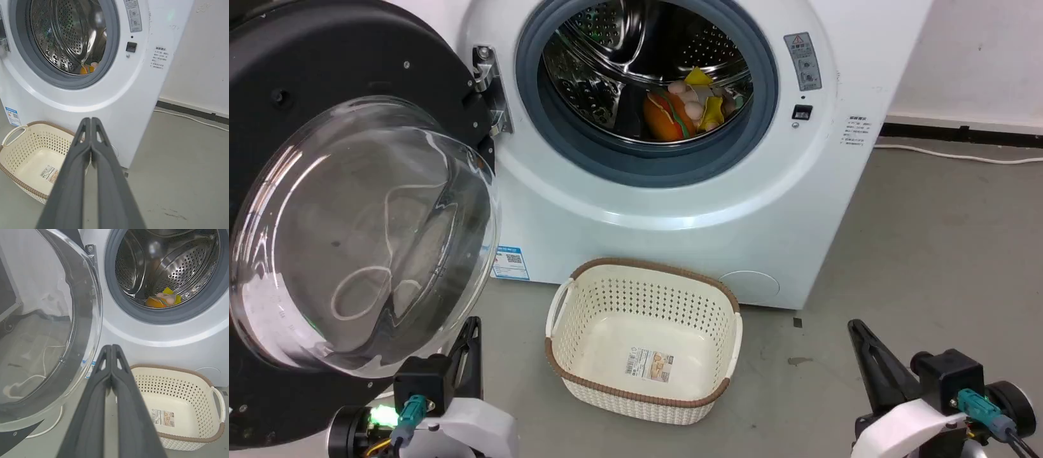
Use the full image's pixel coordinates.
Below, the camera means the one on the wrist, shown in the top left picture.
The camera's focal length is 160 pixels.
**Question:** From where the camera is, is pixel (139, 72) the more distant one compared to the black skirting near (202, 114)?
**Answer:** Nope.

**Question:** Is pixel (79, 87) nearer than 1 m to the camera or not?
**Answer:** Yep.

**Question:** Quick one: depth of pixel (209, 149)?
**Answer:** 84.7 cm.

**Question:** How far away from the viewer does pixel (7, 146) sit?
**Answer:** 49.4 cm.

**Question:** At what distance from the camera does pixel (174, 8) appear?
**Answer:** 31.0 cm.

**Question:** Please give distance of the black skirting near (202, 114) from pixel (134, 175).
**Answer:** 61.2 cm.

